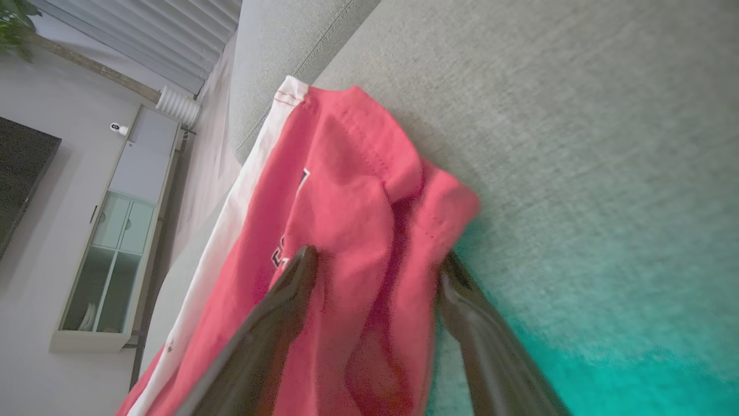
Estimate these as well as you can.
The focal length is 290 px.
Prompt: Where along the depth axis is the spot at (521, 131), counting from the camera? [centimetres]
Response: around 9.2 cm

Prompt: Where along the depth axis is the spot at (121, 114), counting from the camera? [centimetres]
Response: around 262.4 cm

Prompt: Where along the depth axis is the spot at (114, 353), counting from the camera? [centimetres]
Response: around 177.7 cm

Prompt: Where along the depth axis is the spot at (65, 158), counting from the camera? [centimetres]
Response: around 212.7 cm

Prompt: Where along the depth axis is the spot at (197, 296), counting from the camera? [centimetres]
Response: around 15.9 cm

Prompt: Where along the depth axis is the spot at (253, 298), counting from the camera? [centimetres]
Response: around 14.0 cm

